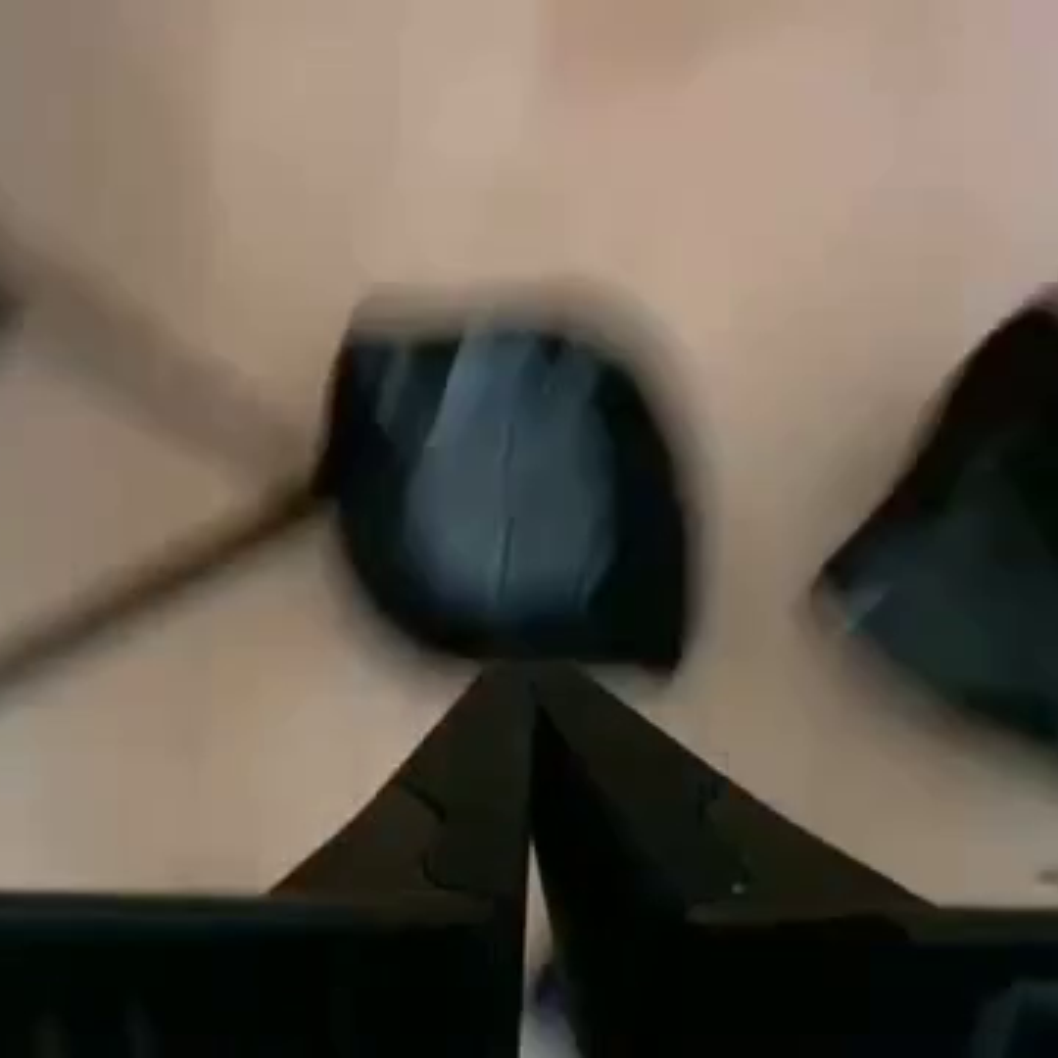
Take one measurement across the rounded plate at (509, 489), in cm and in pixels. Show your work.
True size ≈ 8.4 cm
Edge pixels: (333, 498), (680, 498)
Size in the image = 680 - 333 = 347 px
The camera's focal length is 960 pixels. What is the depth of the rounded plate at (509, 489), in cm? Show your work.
Distance from the camera = focal length · true size / size in the image = 960 · 8.4 / 347 = 23.2 cm
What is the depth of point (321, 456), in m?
0.257
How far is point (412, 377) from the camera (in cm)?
23.7
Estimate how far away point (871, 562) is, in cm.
21.2
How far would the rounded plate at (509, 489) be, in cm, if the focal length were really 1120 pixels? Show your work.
Distance from the camera = focal length · true size / size in the image = 1120 · 8.4 / 347 = 27.1 cm
